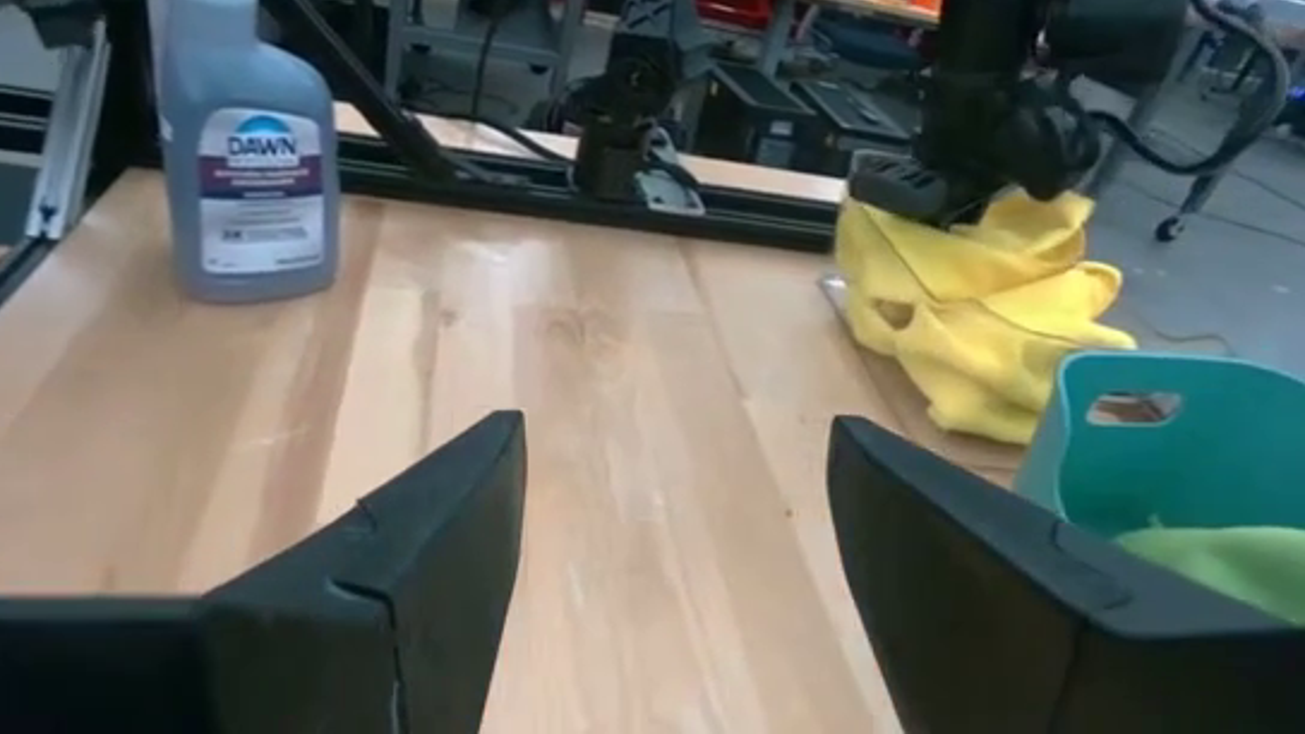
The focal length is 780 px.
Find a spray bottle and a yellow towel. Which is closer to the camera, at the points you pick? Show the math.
Spray bottle: pixel (245, 99), depth ≈ 39.8 cm
Yellow towel: pixel (979, 298), depth ≈ 50.1 cm
Depths: 39.8 < 50.1
Closer: spray bottle
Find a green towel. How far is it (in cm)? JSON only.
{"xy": [1294, 574], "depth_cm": 30.4}
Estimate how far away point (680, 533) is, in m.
0.378
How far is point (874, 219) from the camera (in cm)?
54.5
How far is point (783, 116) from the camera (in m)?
2.164
